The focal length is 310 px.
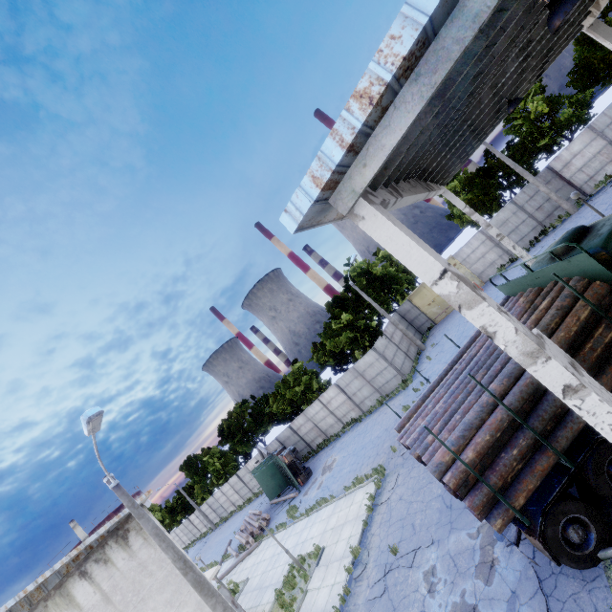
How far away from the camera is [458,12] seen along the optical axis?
276cm

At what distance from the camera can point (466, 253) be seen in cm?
2716

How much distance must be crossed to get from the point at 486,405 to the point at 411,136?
216 inches

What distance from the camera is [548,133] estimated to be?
23.7m

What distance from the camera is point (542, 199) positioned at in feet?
77.0

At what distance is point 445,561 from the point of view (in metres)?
8.89

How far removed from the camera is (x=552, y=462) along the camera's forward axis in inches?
239

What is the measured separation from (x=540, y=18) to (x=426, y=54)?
7209mm

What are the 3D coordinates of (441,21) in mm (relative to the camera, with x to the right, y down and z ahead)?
(1213, -2549, 2742)

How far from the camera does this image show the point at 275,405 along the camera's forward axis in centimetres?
3444

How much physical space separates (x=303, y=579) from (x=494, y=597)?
33.6 feet

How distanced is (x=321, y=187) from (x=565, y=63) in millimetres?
96224

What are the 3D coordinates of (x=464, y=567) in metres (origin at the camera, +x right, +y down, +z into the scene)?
(4.27, 7.06, 8.27)

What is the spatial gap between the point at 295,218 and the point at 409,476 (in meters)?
14.2

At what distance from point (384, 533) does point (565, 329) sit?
10.5m

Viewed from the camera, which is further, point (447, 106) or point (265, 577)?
point (265, 577)

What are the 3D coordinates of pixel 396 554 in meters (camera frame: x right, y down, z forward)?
(3.15, 8.65, 10.67)

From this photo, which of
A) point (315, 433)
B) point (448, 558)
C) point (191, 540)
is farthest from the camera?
point (191, 540)

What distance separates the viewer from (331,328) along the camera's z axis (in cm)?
3152

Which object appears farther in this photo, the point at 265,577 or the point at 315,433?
the point at 315,433

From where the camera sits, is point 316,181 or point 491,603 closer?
point 316,181

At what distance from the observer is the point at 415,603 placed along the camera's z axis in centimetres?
863

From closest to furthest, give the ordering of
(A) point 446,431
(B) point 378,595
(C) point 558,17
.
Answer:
(C) point 558,17 < (A) point 446,431 < (B) point 378,595
